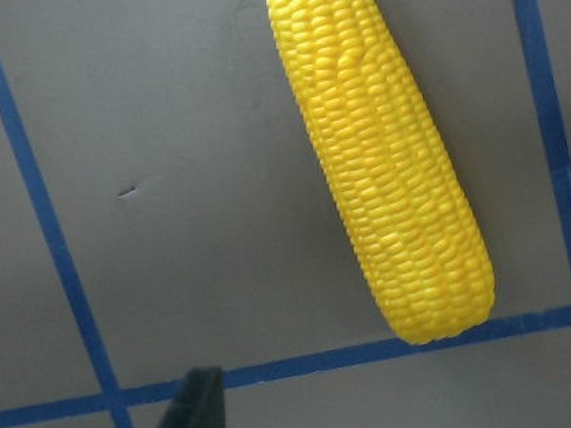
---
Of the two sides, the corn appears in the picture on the right.
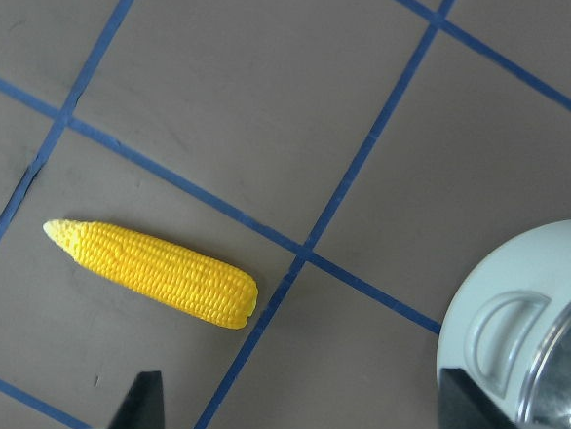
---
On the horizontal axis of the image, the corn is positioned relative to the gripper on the left.
